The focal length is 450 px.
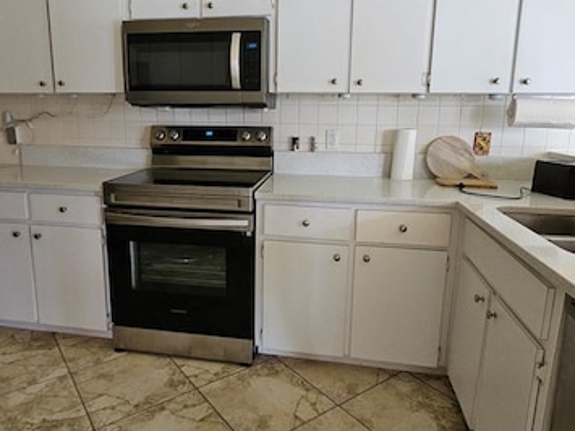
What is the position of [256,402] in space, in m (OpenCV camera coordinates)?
(-0.14, 0.83, 2.04)

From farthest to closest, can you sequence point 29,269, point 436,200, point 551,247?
point 29,269 > point 436,200 > point 551,247

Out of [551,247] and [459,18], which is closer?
[551,247]

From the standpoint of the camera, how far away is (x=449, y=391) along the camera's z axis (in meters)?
2.18

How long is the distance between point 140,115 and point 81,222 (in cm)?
80

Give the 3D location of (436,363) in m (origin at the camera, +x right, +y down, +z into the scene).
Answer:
(0.70, 0.70, 2.23)

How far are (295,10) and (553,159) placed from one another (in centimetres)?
151

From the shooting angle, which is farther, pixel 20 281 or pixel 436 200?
pixel 20 281

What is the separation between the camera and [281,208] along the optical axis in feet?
7.02

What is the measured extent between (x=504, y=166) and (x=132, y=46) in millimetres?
2110

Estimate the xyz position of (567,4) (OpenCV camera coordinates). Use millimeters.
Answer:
(1239, -944, 2021)

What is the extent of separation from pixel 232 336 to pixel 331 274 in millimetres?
590

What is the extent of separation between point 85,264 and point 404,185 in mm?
1739

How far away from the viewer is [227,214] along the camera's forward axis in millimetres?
2114

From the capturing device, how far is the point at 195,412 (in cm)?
196

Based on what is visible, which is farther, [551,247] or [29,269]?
[29,269]

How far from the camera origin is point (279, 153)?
2.63 meters

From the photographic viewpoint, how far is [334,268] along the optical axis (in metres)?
2.18

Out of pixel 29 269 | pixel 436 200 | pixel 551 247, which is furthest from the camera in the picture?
pixel 29 269

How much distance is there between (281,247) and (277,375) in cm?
63

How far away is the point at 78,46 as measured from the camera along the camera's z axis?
2325 millimetres

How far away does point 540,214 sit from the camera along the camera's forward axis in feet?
6.22

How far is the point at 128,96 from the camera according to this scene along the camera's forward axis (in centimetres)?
231
